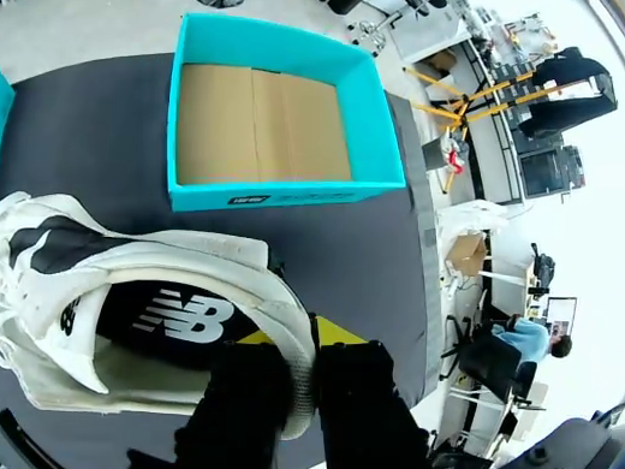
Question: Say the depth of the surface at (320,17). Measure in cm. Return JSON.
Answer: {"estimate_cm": 153.7}

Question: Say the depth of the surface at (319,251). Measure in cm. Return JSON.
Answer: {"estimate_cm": 48.3}

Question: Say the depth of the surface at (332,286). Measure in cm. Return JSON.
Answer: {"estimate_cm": 49.4}

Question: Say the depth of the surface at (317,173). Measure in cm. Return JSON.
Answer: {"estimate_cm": 48.6}

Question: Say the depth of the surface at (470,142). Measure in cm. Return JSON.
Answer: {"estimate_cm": 235.5}

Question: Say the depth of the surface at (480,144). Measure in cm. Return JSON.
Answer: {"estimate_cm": 224.7}

